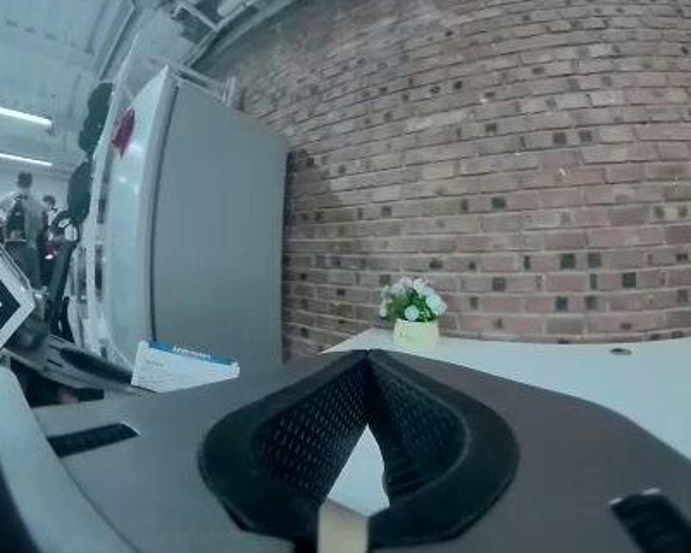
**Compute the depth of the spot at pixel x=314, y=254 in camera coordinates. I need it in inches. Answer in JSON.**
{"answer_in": 39.6}

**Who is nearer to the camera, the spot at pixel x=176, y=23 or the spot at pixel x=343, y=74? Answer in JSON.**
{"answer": "spot at pixel x=343, y=74"}

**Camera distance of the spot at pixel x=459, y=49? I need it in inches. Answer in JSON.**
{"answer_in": 23.8}

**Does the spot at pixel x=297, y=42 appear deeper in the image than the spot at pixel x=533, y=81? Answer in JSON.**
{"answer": true}

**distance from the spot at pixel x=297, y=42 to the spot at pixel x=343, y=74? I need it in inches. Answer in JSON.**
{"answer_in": 17.3}

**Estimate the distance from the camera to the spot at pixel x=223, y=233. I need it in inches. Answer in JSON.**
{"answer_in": 31.0}

